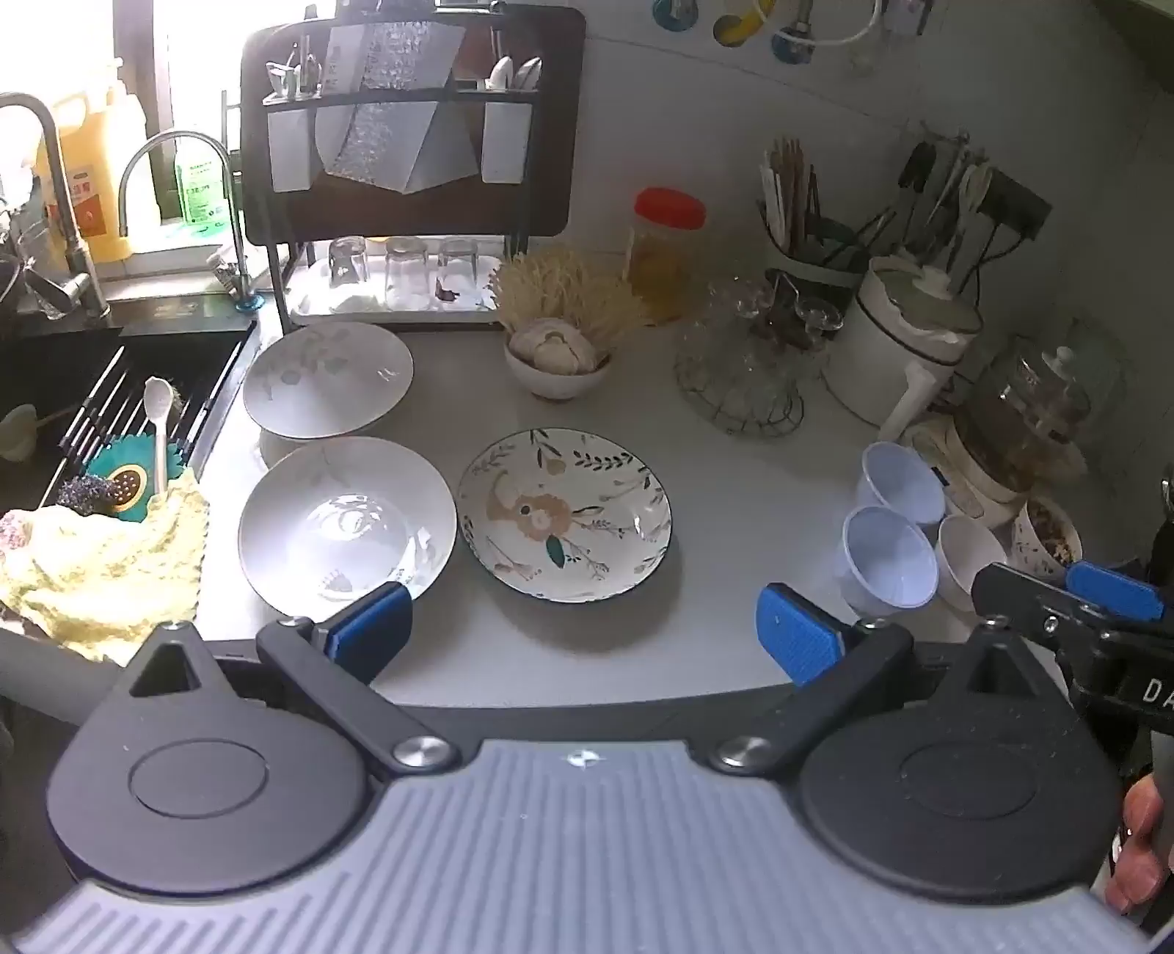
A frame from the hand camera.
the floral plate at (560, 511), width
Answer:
roughly 18.2cm
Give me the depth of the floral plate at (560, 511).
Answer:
roughly 48.9cm
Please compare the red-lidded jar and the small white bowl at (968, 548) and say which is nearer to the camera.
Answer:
the small white bowl
